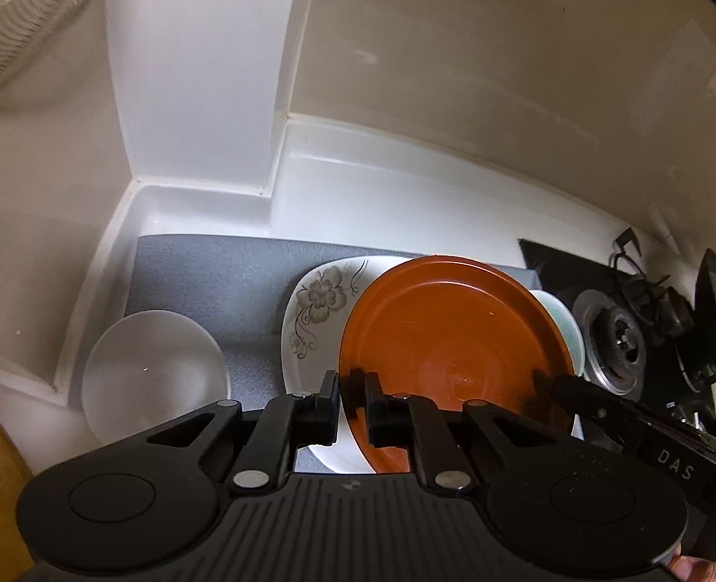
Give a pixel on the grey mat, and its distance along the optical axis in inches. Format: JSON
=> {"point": [210, 277], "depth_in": 12}
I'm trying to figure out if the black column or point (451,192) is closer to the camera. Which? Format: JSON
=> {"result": null}
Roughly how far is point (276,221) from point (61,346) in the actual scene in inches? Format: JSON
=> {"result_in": 10}
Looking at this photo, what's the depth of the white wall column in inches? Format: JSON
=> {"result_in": 10}
